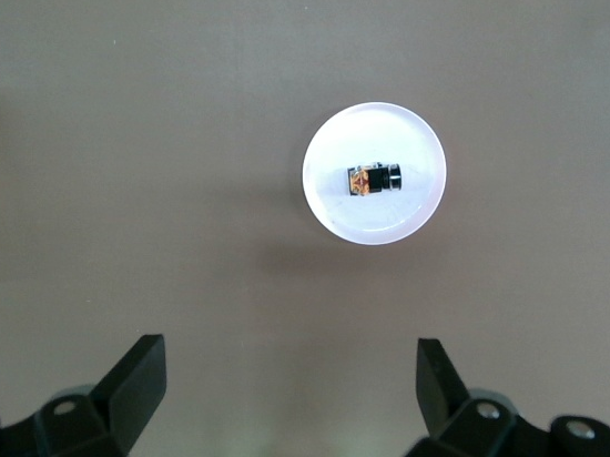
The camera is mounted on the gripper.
Prompt: i need the depth for the switch near (374,179)
Roughly is fine.
Response: approx. 0.54 metres

Prompt: vertical gripper-frame offset to the switch near (374,179)? Roughly is fine.
Response: 0.03 metres up

Prompt: Sideways move to line up with the switch near (374,179), please. Roughly is fine.
Response: 0.08 metres right

